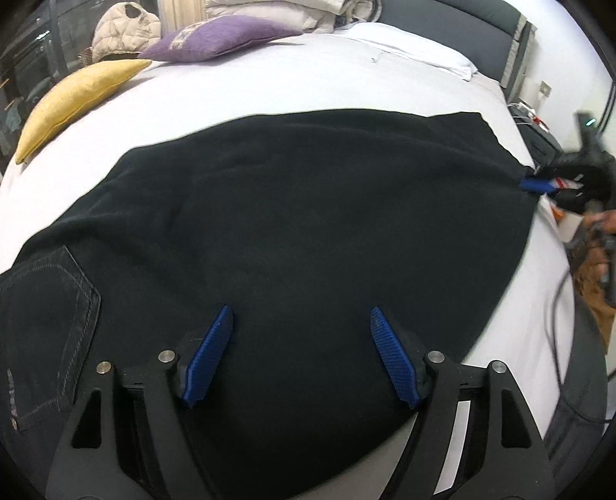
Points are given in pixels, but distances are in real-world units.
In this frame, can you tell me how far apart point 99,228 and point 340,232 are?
16.2 centimetres

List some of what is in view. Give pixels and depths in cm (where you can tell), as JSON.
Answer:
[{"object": "purple pillow", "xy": [215, 38]}, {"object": "white bed", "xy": [308, 77], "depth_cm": 32.5}, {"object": "stitched back pocket", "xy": [46, 307]}, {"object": "yellow pillow", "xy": [73, 100]}]

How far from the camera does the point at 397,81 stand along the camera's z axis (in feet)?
1.217

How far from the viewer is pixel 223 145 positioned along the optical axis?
169 mm

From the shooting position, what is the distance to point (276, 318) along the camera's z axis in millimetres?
111

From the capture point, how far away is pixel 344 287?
0.395ft

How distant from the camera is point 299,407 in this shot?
8.9cm

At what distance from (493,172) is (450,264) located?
0.482 feet

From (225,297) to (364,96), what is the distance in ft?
1.083

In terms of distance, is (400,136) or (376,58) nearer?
(400,136)

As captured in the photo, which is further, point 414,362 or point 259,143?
point 259,143

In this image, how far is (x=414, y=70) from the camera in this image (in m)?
0.487

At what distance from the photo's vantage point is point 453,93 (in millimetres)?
411

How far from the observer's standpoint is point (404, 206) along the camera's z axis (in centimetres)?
15.0

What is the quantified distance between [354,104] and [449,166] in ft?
0.534

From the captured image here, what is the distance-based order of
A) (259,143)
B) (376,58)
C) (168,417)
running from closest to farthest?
1. (168,417)
2. (259,143)
3. (376,58)

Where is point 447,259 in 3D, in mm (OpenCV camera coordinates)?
(91, 8, 130)

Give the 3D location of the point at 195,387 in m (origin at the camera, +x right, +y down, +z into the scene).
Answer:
(-0.035, 0.046, 0.062)
